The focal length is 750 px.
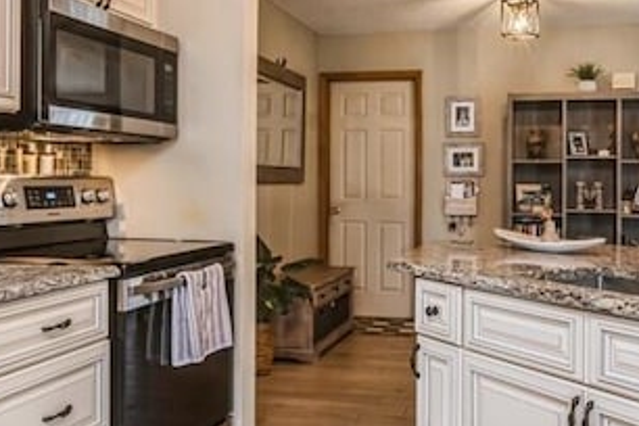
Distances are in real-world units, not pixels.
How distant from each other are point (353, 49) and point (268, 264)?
242 centimetres

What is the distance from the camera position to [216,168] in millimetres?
3157

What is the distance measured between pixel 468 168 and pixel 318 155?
4.24ft

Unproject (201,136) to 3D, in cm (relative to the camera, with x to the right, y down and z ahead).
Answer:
(-48, -32, 318)

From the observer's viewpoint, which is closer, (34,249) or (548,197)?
(34,249)

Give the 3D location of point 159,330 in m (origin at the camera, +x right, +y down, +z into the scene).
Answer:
(-0.52, 0.39, 2.60)

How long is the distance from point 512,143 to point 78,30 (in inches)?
151

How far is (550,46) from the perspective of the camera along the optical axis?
5.84 metres

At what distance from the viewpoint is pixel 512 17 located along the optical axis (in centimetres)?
420

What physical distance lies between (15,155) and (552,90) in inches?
166

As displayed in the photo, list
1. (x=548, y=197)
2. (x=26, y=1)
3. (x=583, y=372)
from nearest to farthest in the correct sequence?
(x=583, y=372) < (x=26, y=1) < (x=548, y=197)

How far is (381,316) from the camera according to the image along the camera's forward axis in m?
6.28

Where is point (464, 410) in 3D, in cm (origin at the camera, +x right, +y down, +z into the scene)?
(41, 56, 212)

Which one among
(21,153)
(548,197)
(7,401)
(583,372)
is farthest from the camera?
(548,197)

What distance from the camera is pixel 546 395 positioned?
1.82 meters

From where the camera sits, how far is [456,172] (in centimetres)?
579

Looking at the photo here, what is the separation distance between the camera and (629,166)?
5.67 m

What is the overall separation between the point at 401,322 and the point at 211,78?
349cm

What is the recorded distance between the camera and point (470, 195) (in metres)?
5.78

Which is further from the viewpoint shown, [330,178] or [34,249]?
[330,178]

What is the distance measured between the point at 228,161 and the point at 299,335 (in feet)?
6.81

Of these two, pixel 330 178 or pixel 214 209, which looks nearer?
pixel 214 209

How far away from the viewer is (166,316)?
103 inches
